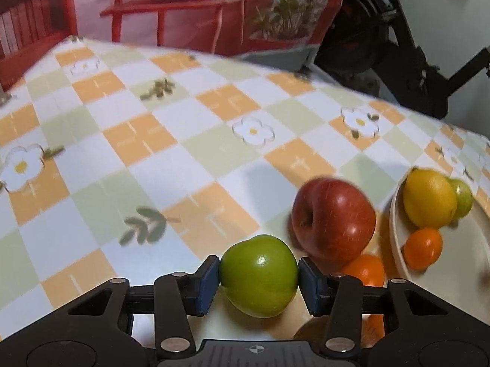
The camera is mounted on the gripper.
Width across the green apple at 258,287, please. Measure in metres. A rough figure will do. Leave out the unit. 0.04
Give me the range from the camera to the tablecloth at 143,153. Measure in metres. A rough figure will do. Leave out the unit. 0.24
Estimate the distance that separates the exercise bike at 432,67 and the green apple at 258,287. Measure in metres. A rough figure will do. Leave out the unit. 1.06
